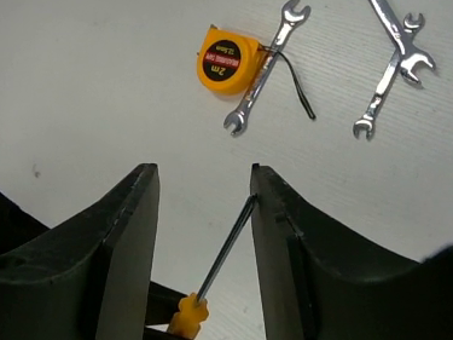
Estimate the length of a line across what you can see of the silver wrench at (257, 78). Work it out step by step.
Physical size ≈ 12.1 cm
Endpoints: (229, 129), (295, 11)
Size in the image = √((295 - 229)² + (129 - 11)²) = 135 px
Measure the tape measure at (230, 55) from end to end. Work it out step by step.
Physical size ≈ 5.5 cm
Endpoints: (217, 92), (239, 34)
Size in the image = √((239 - 217)² + (92 - 34)²) = 62 px
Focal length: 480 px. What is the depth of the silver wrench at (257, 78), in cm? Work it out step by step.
Distance = focal length × physical size / size in the image = 480 × 12.1 / 135 = 43.0 cm
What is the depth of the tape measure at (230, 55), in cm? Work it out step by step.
Distance = focal length × physical size / size in the image = 480 × 5.5 / 62 = 42.6 cm
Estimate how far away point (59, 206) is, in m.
0.515
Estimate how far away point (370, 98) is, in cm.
37.7
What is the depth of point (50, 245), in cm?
8.3
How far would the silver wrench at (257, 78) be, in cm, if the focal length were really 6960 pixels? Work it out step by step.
Distance = focal length × physical size / size in the image = 6960 × 12.1 / 135 = 623.8 cm
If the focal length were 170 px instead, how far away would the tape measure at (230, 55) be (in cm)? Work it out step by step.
Distance = focal length × physical size / size in the image = 170 × 5.5 / 62 = 15.1 cm
